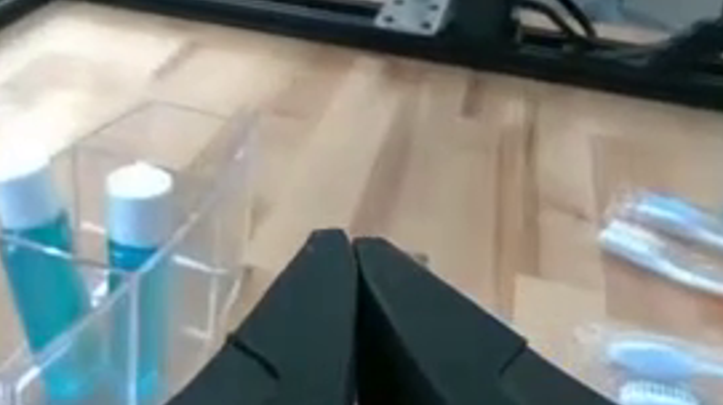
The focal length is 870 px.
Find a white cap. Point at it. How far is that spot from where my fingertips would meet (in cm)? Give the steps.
Where the fingertips would meet: at (352, 271), depth ≈ 11.0 cm
White cap: at (137, 187), depth ≈ 30.9 cm
Ahead = object depth - fingertip depth = 30.9 - 11.0 = 19.9 cm
Right of the fingertips ≈ -5.8 cm
Down from the fingertips ≈ 0.5 cm
Total distance = √(ahead² + right² + down²) = √(19.9² + (-5.8)² + 0.5²) = 20.7 cm
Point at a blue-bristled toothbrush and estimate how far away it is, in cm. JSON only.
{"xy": [665, 214], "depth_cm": 49.3}
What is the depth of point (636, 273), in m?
0.449
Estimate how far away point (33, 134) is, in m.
0.541
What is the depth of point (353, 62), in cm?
68.7
